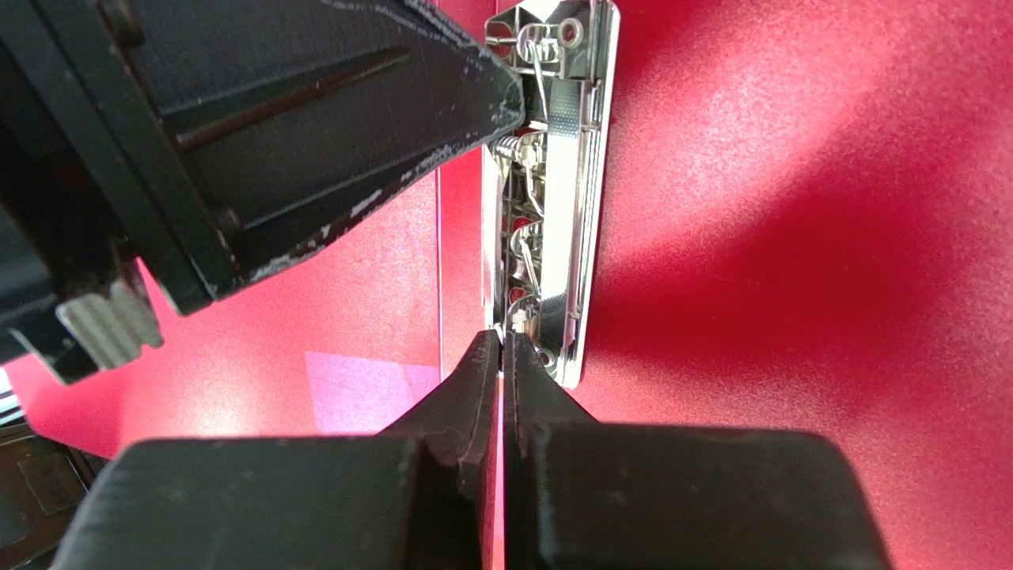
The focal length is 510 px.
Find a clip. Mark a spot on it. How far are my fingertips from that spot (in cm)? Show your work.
Where the fingertips would meet: pixel (497, 342), depth ≈ 14.9 cm
Clip: pixel (559, 178), depth ≈ 12.4 cm
Ahead = object depth − fingertip depth = 12.4 − 14.9 = -2.5 cm
Right of the fingertips ≈ 1.5 cm
Down from the fingertips ≈ -4.3 cm
Straight-line distance = √(ahead² + right² + down²) = √((-2.5)² + 1.5² + (-4.3)²) = 5.2 cm
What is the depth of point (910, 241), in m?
0.091
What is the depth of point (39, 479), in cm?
29.9
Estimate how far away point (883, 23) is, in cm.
8.3
